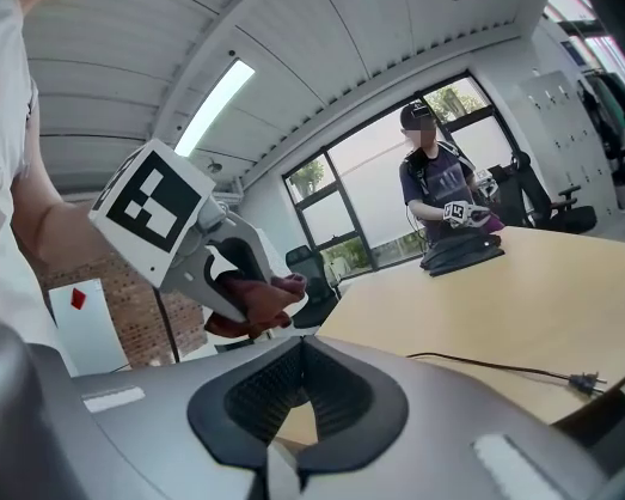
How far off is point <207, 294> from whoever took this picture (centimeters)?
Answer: 16.6 centimeters
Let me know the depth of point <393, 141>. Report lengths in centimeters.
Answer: 234.0 centimeters
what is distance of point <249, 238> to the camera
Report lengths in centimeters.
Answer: 20.2 centimeters
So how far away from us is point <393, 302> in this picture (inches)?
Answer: 24.5 inches
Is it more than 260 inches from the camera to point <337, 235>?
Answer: nope
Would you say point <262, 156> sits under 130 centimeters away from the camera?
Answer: nope
